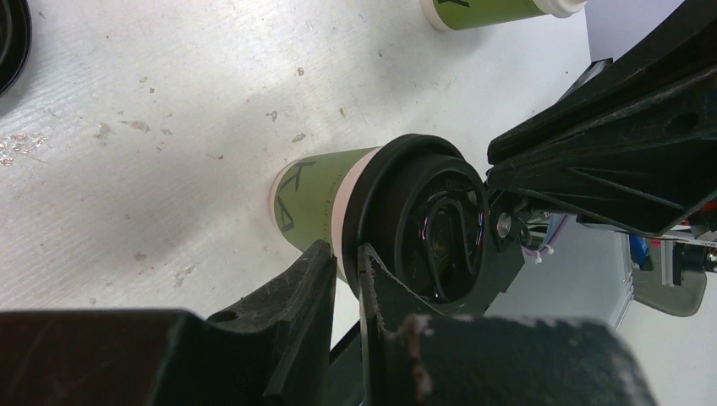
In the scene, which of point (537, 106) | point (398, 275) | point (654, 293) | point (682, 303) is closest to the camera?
point (398, 275)

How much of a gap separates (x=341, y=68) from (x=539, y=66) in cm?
31.3

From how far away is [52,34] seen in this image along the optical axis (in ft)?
0.551

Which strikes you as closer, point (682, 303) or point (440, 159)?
point (440, 159)

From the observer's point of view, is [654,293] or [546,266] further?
[654,293]

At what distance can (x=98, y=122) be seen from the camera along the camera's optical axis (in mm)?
182

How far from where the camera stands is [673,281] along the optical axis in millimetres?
1171

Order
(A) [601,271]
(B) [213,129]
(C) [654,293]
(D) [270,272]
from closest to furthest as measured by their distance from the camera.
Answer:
(B) [213,129] → (D) [270,272] → (A) [601,271] → (C) [654,293]

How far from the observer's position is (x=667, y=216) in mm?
159

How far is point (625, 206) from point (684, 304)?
5.013 ft

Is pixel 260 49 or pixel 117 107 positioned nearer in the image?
pixel 117 107

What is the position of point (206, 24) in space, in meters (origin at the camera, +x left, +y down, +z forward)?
(0.086, -0.105, 0.209)

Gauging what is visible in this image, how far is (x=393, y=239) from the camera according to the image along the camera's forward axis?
0.478 ft

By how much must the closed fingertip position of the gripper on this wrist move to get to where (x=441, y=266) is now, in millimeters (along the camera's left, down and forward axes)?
(-45, 11, 23)

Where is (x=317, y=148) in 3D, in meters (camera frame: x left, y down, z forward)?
(0.028, -0.043, 0.266)

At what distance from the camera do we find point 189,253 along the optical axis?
8.58 inches

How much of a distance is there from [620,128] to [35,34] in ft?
0.840

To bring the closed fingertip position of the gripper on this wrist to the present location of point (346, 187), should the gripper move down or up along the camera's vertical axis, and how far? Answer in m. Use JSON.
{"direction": "up", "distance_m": 0.026}

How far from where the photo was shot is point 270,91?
23.8cm

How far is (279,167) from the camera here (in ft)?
0.814

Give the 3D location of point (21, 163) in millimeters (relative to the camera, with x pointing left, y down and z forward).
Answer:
(154, -20, 166)

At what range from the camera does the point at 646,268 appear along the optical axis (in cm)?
85.9

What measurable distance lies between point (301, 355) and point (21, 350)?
0.176 feet

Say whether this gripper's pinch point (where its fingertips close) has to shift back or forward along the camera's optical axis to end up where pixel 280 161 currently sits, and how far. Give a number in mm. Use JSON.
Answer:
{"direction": "forward", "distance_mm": 99}

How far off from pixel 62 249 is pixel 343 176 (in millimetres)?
144

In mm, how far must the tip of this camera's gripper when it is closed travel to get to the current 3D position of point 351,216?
14
